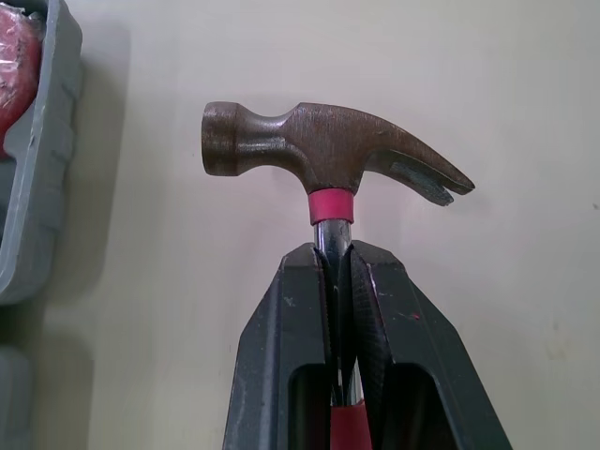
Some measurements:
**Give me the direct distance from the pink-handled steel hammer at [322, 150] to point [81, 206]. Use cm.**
That's roughly 8.9 centimetres.

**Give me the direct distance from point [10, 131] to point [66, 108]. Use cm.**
That's roughly 2.0 centimetres.

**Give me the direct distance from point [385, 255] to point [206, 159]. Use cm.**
That's roughly 5.2 centimetres.

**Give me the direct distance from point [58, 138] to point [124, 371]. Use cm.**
That's roughly 8.3 centimetres.

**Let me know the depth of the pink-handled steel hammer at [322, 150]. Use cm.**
9.9 centimetres from the camera.

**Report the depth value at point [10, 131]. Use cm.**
It's roughly 11.7 centimetres from the lens.

